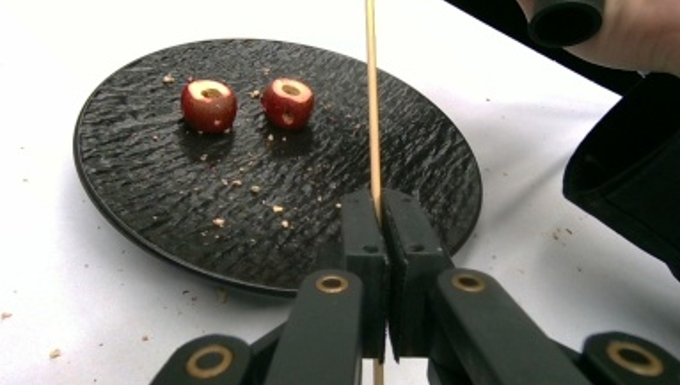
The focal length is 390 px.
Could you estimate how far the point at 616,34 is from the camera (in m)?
0.145

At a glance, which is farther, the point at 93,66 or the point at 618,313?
the point at 93,66

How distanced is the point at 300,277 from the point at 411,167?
0.351ft

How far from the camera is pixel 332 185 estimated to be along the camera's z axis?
203 millimetres

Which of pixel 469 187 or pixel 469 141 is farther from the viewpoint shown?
pixel 469 141

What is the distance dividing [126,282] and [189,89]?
104 millimetres

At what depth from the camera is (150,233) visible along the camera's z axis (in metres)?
0.141

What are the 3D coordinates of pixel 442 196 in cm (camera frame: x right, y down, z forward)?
(5.4, 0.2, 20.5)

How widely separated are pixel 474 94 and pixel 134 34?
0.282m

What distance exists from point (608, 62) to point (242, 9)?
0.314 meters

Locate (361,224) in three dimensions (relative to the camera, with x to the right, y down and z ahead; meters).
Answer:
(0.005, 0.007, 0.090)

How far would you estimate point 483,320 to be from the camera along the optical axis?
0.198ft

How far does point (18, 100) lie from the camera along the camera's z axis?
0.209 m

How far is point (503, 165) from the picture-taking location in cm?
27.2

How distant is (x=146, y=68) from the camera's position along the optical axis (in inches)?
8.69

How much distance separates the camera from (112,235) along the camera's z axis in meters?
0.162

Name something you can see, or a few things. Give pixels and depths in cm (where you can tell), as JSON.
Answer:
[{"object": "stick", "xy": [371, 121]}, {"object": "plate", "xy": [164, 196], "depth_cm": 16.4}]

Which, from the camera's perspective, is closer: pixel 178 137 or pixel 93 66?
pixel 178 137
